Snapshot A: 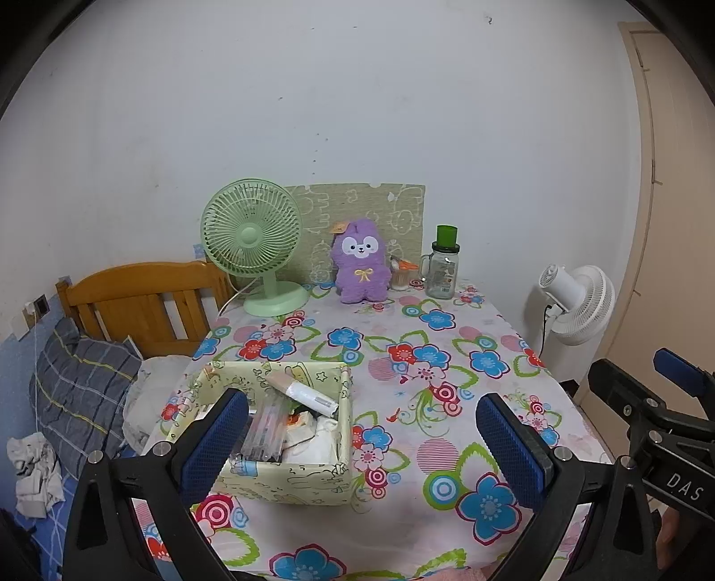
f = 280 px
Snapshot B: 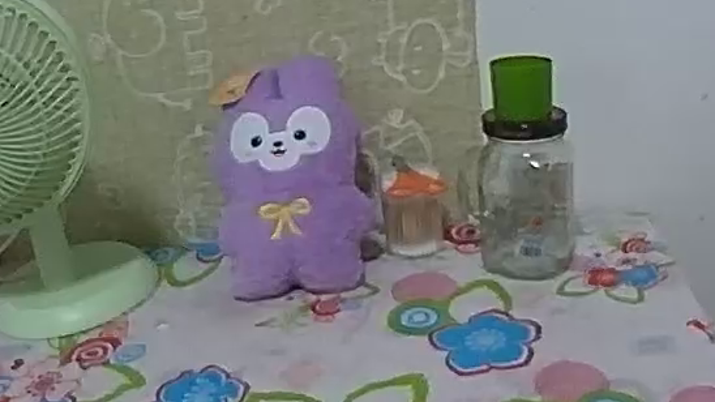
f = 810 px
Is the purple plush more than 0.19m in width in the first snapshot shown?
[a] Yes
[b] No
[b]
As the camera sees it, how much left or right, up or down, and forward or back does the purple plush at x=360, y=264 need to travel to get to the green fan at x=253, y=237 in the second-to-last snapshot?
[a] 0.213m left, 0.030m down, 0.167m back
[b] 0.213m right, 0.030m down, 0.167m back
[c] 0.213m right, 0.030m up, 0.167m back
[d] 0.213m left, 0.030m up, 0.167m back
[d]
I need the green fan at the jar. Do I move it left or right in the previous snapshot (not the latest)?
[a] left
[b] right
[b]
